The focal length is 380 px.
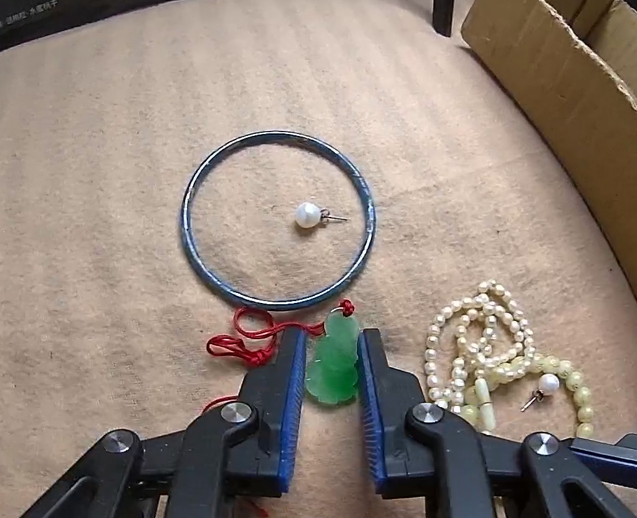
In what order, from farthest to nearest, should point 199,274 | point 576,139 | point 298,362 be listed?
point 576,139
point 199,274
point 298,362

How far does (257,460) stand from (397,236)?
9.5cm

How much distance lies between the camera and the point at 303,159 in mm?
146

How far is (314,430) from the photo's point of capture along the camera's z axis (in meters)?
0.11

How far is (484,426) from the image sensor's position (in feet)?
0.38

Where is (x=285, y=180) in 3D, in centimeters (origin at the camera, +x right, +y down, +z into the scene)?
(-1.3, -2.9, 14.2)

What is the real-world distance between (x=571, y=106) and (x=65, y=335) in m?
0.23

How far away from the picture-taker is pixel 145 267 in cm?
12.1

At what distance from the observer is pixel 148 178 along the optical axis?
13.4cm

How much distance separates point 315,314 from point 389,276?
0.03 meters

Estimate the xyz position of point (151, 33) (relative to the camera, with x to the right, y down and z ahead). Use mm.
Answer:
(-91, -120, 167)

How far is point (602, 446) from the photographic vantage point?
3.49 inches

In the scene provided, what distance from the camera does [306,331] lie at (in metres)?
0.12

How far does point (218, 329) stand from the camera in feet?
0.39

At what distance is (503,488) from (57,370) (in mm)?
132

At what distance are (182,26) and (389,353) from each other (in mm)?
190

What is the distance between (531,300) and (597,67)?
104 millimetres

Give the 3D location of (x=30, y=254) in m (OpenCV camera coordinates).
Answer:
(-0.109, 0.000, 0.115)

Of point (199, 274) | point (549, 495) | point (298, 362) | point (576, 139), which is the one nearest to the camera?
point (549, 495)

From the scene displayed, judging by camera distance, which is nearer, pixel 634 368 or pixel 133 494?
pixel 133 494

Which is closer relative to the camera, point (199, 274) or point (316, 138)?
point (199, 274)

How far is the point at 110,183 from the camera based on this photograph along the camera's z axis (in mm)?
131

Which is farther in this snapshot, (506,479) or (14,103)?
(14,103)
